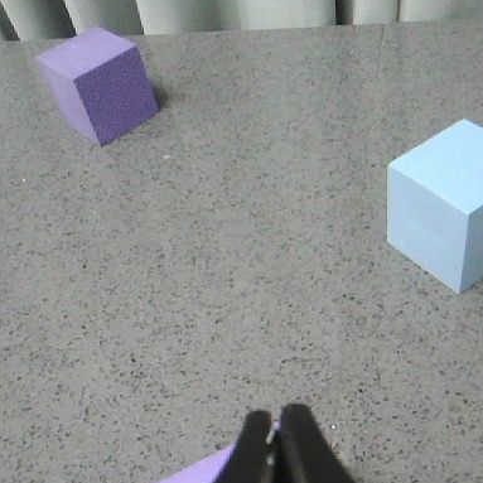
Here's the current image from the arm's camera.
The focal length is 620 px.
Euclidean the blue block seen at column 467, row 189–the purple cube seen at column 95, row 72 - 299 millimeters
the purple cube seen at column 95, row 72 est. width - 78 millimeters
